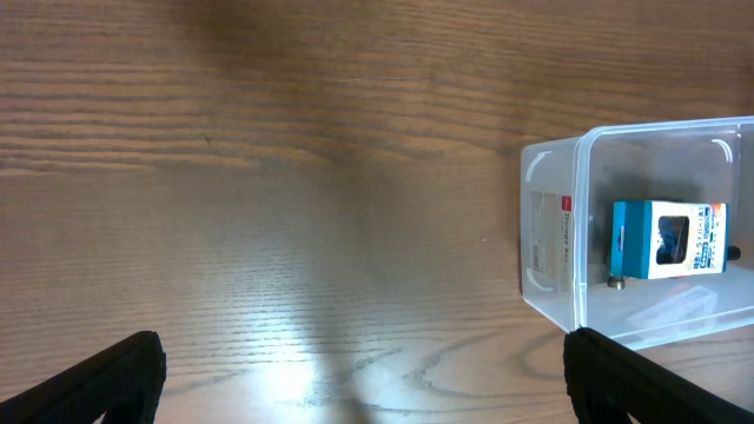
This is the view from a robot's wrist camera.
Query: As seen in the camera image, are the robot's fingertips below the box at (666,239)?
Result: yes
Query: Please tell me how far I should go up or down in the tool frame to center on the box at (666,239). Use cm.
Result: down 11.6
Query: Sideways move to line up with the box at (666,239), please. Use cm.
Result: right 28.2
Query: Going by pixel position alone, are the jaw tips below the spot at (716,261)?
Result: yes
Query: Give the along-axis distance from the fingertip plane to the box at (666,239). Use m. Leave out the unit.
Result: 0.253
